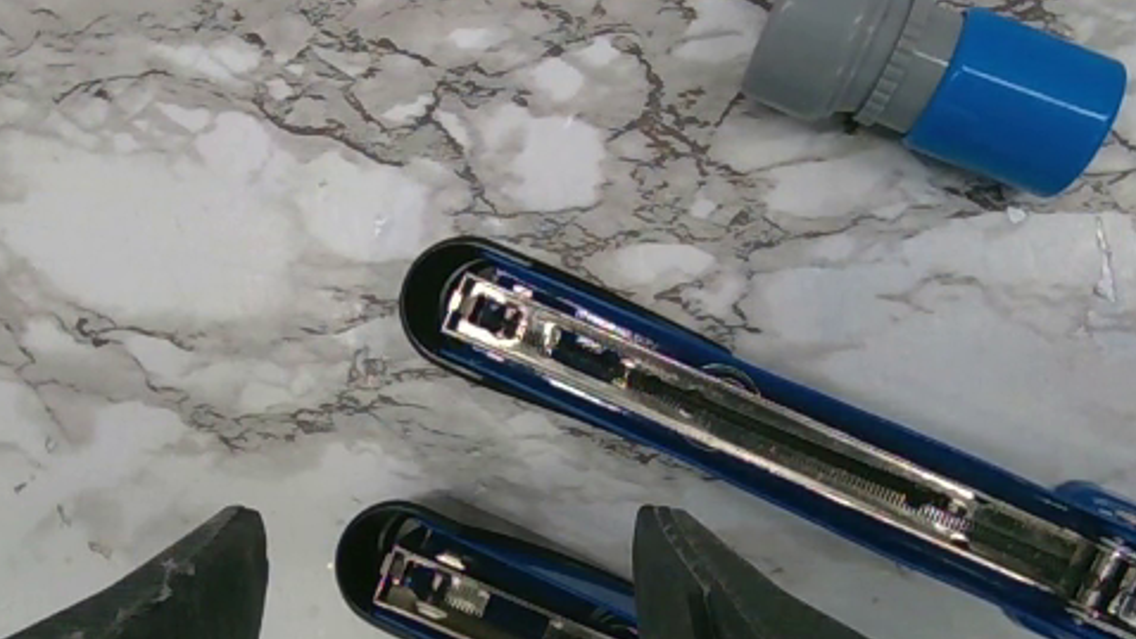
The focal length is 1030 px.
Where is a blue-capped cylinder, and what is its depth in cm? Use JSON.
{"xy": [1001, 100], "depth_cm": 18.6}
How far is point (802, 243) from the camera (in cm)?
21.8
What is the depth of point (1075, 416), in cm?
21.1
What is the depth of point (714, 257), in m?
0.222
